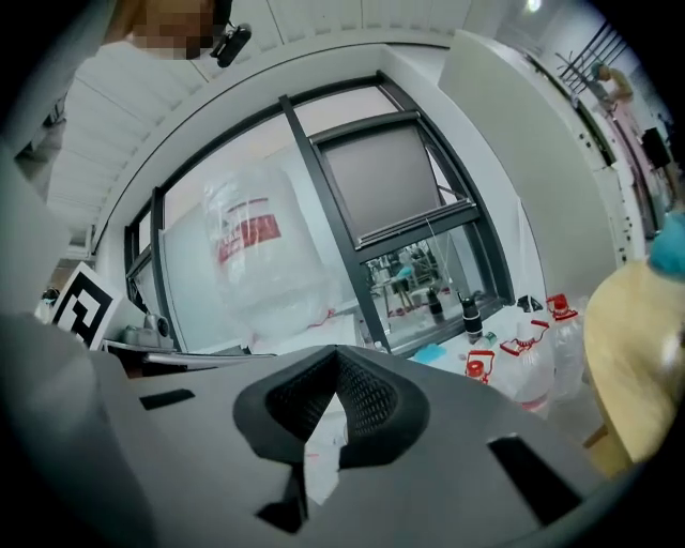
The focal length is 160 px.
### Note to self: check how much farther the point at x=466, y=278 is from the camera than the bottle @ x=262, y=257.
85.6 centimetres.

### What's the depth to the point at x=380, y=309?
112.3 centimetres.

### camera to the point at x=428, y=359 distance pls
74.1 centimetres.

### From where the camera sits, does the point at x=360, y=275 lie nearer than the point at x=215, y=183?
No.

